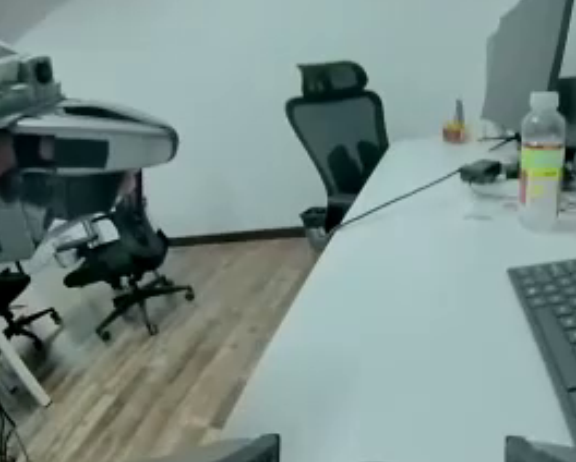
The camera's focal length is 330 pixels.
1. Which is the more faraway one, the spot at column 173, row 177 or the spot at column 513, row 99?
The spot at column 173, row 177
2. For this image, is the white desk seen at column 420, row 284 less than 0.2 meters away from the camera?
No
